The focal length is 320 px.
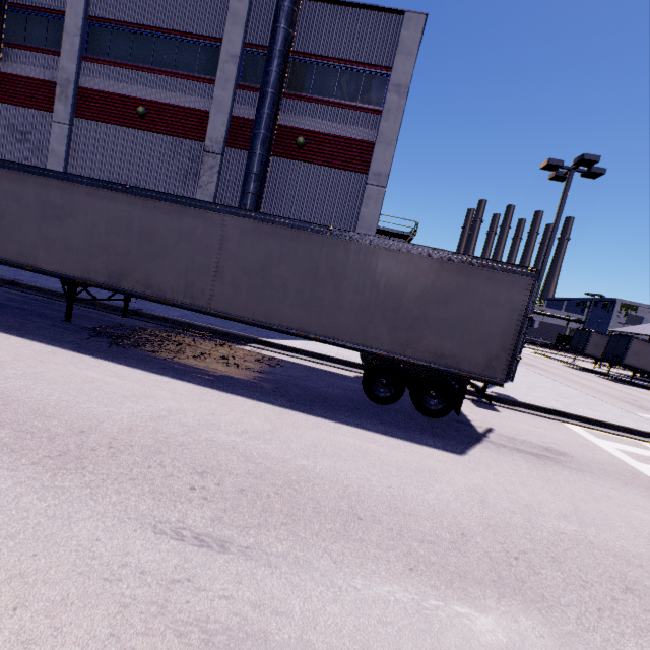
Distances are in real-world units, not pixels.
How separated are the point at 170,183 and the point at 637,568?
19579 millimetres

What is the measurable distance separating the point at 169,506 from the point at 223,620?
1.32m

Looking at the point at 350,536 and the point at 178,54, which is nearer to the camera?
the point at 350,536

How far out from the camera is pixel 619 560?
4098 mm

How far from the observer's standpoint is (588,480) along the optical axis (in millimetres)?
6336

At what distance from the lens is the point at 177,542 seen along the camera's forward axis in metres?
2.93

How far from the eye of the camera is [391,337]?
7.99 metres

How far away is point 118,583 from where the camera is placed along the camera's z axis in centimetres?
246

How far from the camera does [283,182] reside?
15664 mm

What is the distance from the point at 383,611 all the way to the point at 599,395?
22.4 m

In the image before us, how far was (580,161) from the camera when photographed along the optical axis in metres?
13.5

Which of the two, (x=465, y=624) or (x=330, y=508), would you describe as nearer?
(x=465, y=624)

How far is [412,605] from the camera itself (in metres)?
2.83

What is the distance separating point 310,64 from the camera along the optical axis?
15.2m

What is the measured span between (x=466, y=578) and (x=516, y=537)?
1.29m

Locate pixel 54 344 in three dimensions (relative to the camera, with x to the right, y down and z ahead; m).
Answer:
(-6.02, 0.44, 7.23)

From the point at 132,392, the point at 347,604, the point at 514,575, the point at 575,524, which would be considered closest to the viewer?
the point at 347,604

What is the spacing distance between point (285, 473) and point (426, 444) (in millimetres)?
3216

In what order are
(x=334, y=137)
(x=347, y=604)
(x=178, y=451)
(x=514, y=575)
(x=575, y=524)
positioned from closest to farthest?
1. (x=347, y=604)
2. (x=514, y=575)
3. (x=178, y=451)
4. (x=575, y=524)
5. (x=334, y=137)

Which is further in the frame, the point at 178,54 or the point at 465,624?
the point at 178,54

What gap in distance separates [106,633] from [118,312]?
38.3 ft

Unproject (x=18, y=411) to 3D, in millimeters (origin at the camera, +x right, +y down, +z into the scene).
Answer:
(-4137, 1173, 4391)

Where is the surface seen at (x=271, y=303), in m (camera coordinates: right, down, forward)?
(-1.36, -0.56, 8.31)
